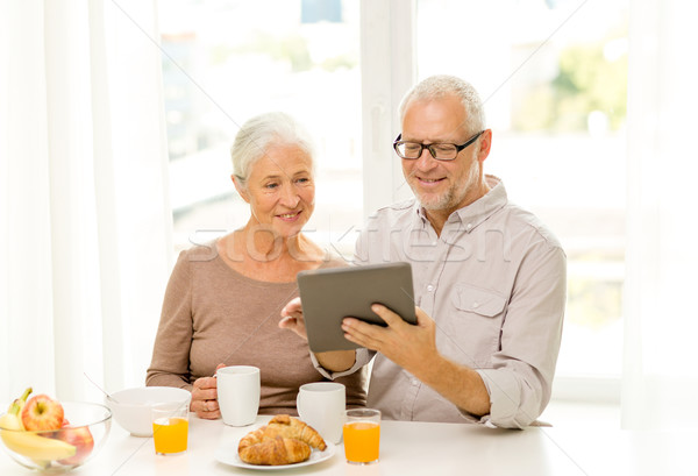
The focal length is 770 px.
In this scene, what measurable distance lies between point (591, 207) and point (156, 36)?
159cm

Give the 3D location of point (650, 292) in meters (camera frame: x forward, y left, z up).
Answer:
(2.28, -0.89, -0.16)

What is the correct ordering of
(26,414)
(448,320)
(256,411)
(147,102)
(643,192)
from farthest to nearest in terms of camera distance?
(147,102), (643,192), (448,320), (256,411), (26,414)

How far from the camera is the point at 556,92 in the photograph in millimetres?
2551

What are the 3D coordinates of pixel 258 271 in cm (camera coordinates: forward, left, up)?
(203, 24, -9)

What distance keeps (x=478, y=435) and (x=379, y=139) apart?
4.42 ft

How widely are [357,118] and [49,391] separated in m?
1.44

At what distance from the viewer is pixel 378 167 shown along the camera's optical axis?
2.65 metres

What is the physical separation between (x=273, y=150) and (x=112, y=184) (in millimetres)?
961

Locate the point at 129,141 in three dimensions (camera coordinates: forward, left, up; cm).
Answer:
(269, 77, 34)

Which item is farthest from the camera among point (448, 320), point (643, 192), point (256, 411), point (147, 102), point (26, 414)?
point (147, 102)

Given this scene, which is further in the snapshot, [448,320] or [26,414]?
[448,320]

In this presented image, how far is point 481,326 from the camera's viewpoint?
6.04 ft

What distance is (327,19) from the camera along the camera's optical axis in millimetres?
2723

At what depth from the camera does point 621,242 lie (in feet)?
8.21

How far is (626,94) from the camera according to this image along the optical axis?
2.49 m

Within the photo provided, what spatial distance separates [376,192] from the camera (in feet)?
8.73

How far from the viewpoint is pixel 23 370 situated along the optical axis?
2.66 meters

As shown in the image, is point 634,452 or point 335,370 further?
point 335,370

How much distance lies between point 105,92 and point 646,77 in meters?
1.77

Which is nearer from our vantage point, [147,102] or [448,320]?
[448,320]

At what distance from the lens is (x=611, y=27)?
8.13ft

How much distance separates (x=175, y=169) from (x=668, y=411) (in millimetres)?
1824
